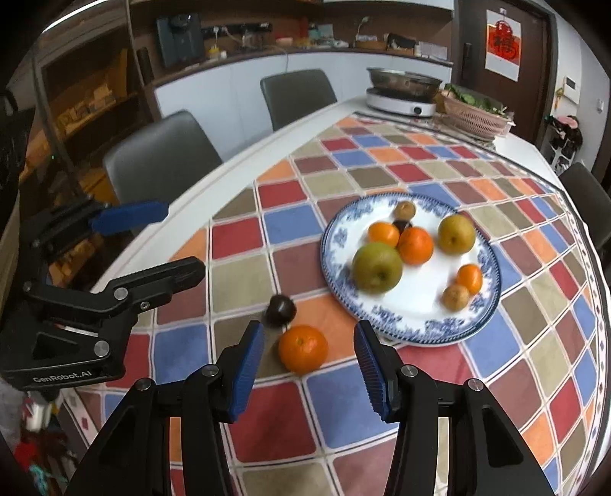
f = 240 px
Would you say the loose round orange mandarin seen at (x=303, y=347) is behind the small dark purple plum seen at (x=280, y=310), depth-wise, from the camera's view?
Nope.
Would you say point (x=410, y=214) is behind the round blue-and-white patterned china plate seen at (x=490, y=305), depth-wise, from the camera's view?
Yep.
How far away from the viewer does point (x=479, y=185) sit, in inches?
13.6 inches.
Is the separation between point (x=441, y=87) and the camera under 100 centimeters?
Yep.
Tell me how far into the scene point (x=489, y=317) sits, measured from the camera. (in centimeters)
17.9 centimeters.
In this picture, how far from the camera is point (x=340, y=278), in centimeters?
23.0 centimeters.
